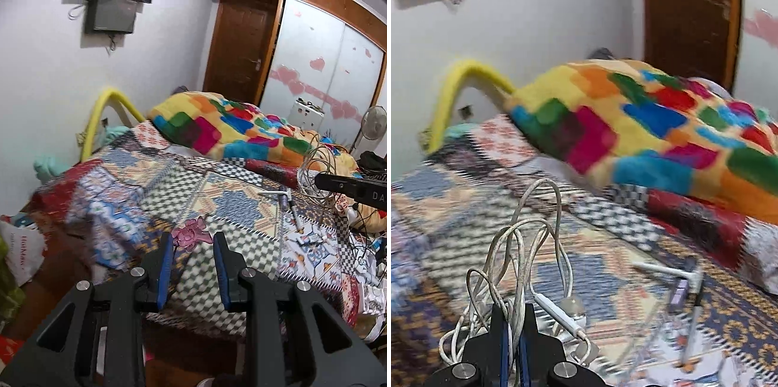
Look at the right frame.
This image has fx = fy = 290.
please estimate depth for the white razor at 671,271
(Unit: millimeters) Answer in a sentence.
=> The camera is separated from the white razor at 671,271 by 380 mm.
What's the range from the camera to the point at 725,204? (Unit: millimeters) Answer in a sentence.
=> The distance between the lens and the point at 725,204 is 504 mm.
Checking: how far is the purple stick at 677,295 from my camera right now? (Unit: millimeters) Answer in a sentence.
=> The camera's distance to the purple stick at 677,295 comes out to 361 mm.
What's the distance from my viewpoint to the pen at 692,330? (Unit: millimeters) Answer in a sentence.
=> Measured from the camera, the pen at 692,330 is 333 mm away.
